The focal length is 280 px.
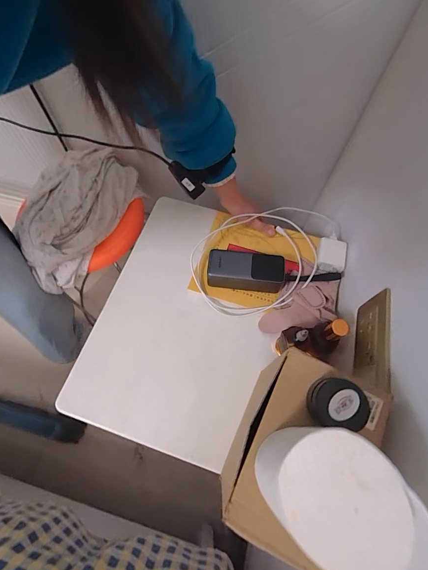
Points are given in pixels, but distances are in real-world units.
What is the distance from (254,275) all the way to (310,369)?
214mm

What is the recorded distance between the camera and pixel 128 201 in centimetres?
61.9

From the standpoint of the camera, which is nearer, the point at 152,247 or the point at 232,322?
the point at 232,322

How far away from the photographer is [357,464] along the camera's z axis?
16.8 cm

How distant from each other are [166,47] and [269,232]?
1.083ft

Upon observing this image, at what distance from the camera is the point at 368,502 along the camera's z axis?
160 mm

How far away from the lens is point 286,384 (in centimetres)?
28.2

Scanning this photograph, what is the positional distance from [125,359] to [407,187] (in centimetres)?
48.9

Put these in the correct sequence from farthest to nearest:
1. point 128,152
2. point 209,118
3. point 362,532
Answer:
point 128,152
point 209,118
point 362,532

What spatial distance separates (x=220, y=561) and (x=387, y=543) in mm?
440

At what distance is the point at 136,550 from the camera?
42.0 cm

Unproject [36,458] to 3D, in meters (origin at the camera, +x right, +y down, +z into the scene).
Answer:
(-0.552, 0.539, 0.854)

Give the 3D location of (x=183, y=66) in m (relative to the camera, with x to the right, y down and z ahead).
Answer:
(-0.041, -0.292, 0.374)

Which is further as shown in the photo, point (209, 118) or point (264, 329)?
point (264, 329)

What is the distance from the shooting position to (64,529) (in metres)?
0.45

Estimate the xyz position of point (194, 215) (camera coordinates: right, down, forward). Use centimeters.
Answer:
(-4.2, -14.4, 57.7)

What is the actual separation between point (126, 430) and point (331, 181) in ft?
1.93

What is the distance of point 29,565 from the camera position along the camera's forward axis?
35.1 centimetres

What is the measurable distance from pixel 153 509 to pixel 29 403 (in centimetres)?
48.6

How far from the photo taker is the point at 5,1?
0.18m

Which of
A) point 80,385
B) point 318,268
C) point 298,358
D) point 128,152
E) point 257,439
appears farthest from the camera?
point 128,152

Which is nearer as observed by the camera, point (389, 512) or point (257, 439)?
point (389, 512)

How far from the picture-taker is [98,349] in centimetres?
47.7
